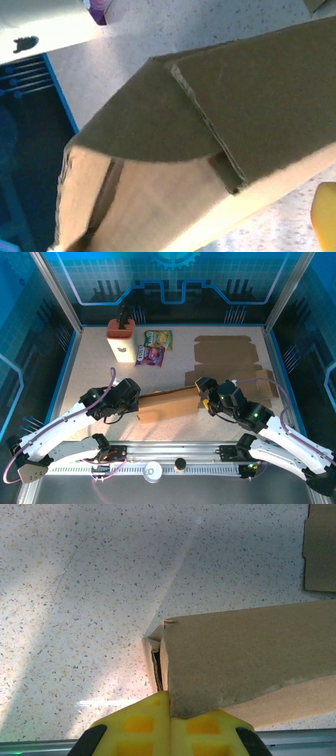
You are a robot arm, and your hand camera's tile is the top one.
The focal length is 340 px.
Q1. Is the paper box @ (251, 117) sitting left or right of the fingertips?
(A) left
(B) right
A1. B

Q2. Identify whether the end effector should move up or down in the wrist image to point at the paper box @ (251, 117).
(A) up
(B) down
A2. A

